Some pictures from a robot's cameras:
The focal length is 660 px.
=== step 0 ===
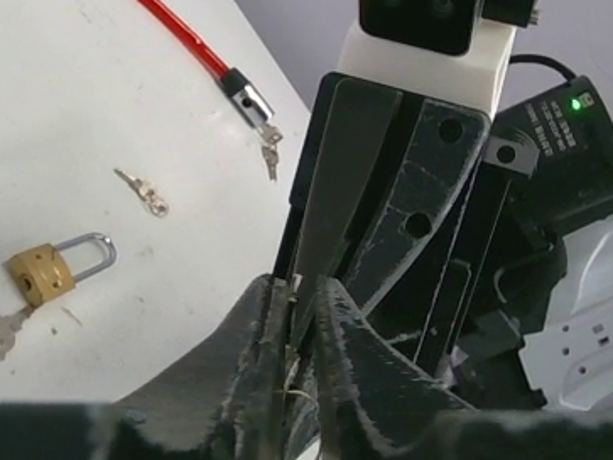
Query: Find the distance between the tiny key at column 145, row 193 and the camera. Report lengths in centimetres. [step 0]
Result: 47.4 centimetres
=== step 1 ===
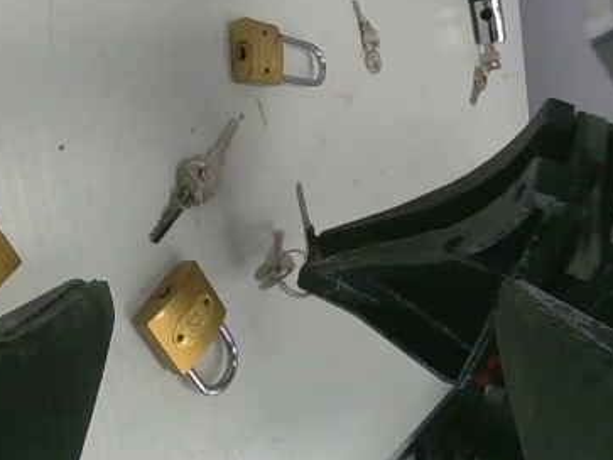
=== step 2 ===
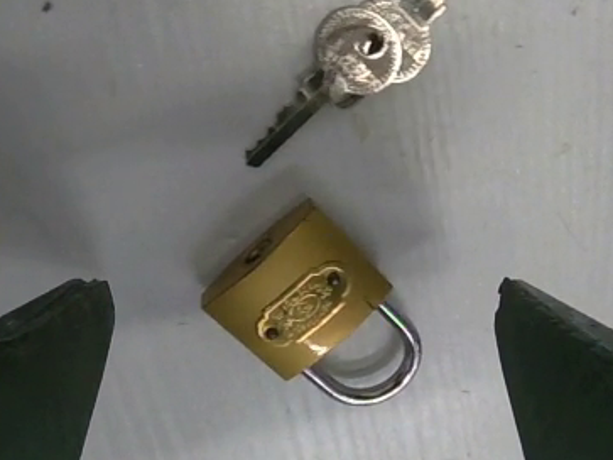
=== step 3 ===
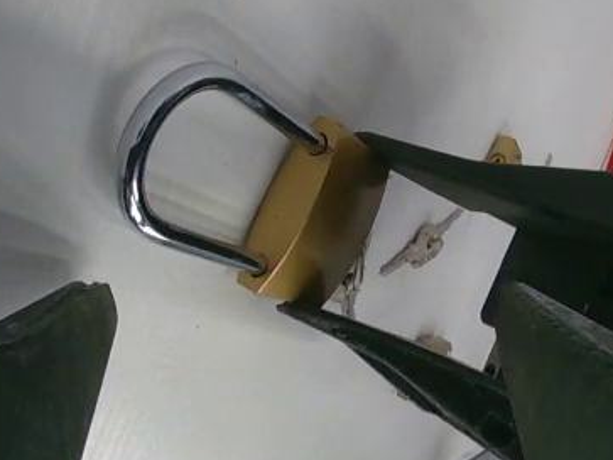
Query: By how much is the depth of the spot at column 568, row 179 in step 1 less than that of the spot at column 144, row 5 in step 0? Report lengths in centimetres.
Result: 39.3 centimetres
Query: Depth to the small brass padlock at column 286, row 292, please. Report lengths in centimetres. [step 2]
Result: 15.7 centimetres
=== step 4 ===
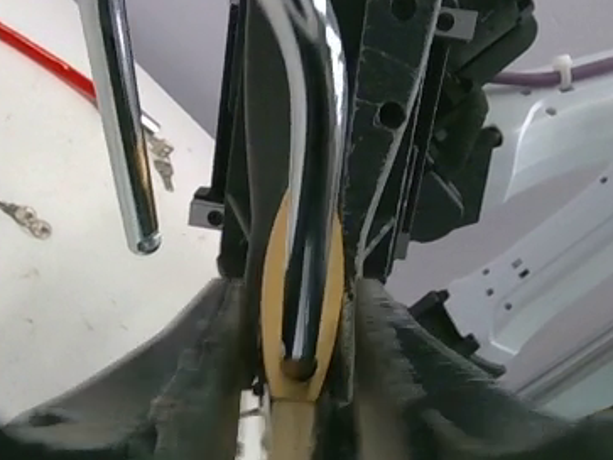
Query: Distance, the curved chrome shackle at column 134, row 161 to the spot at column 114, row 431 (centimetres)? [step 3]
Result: 8.4 centimetres
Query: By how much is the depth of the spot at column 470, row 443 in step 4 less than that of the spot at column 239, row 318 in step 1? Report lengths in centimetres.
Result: 25.2 centimetres
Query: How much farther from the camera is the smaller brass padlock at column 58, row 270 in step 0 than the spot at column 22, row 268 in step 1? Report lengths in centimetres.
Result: 14.3 centimetres
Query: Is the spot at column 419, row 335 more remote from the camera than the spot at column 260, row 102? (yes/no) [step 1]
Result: no
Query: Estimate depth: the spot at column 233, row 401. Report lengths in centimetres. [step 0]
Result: 8.1 centimetres
